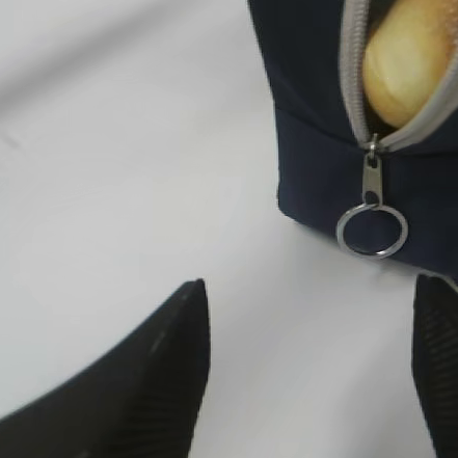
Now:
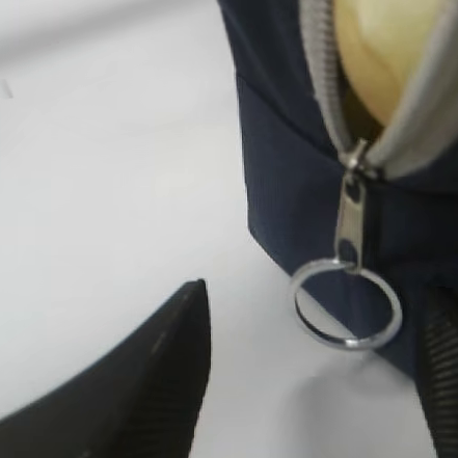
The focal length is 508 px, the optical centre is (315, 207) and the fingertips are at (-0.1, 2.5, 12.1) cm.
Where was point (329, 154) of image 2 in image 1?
[352, 144]
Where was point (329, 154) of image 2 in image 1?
[352, 144]
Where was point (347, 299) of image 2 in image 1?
[368, 227]
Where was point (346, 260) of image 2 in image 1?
[370, 203]
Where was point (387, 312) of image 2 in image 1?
[398, 229]
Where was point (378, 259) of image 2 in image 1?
[390, 198]
